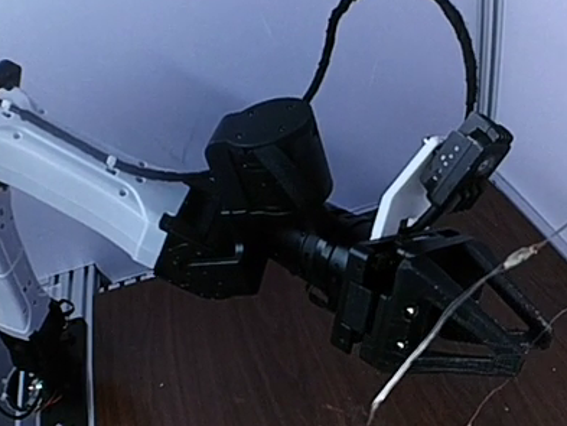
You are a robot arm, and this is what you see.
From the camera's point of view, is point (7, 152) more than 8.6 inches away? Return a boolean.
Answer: true
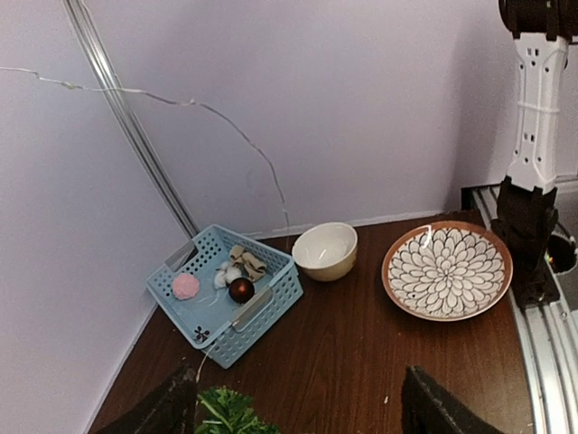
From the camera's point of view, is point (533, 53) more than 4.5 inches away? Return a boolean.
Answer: true
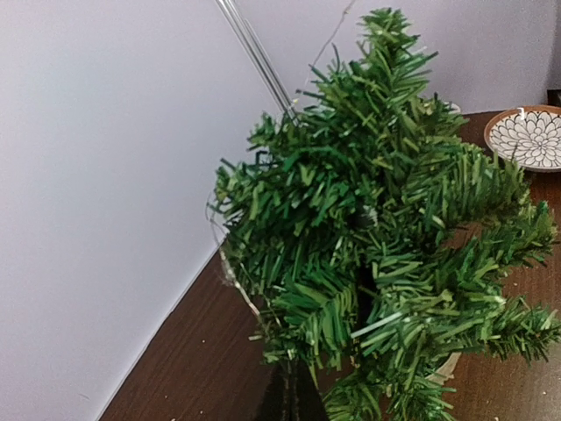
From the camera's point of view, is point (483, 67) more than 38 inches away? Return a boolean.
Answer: false
